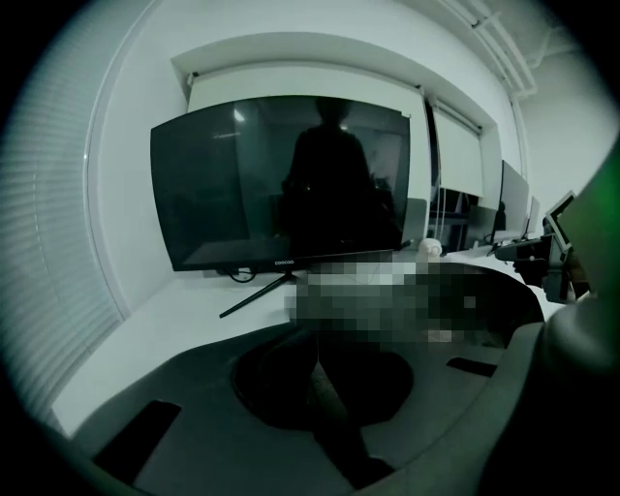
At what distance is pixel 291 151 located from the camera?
0.809 feet

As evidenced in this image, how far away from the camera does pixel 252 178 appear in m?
0.255

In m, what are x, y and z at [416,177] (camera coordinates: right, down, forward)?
(0.541, -0.368, 0.633)

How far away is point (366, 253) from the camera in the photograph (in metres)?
0.361

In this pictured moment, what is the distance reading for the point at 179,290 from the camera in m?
0.387

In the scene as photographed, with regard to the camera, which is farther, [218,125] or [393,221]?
[393,221]

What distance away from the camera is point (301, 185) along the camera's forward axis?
0.892 feet

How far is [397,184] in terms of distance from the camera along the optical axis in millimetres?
296

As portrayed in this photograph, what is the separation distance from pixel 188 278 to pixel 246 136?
0.544 meters

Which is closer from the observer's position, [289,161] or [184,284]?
[289,161]

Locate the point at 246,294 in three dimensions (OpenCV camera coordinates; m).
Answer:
(-0.183, 0.131, 0.376)

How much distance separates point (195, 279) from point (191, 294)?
11.2cm

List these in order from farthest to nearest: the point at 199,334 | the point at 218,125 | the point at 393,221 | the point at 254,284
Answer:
the point at 254,284
the point at 393,221
the point at 199,334
the point at 218,125

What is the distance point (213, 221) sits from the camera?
27.3cm

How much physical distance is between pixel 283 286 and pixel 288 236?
0.171 meters

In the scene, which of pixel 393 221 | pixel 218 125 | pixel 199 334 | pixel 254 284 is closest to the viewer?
pixel 218 125

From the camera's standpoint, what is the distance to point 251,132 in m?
0.223

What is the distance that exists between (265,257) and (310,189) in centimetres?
17.5

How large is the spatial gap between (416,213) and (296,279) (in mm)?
487

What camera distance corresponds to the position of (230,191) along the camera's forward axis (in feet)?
0.843

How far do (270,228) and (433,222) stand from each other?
1.019 m

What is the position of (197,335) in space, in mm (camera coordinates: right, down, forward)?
(-243, 185, 234)

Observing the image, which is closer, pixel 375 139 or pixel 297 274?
pixel 375 139
